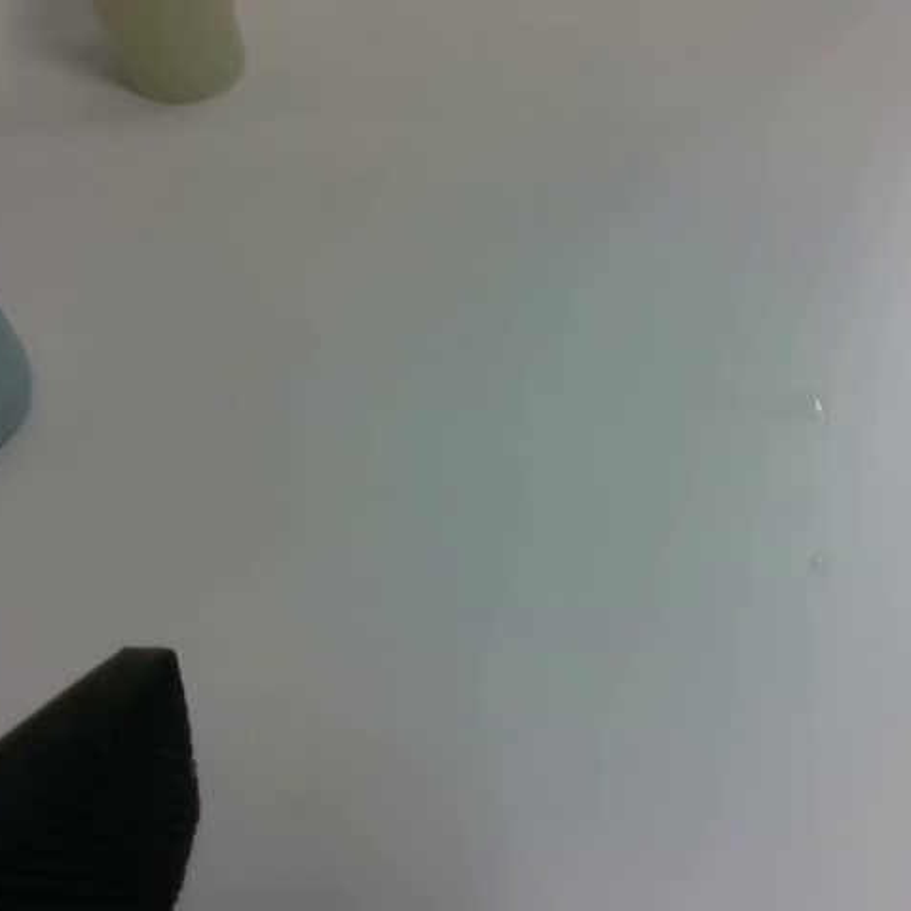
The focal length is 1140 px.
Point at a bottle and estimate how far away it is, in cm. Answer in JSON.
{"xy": [181, 46], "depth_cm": 51.1}
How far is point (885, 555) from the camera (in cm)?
38.9
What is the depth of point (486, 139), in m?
0.526
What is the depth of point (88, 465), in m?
0.419
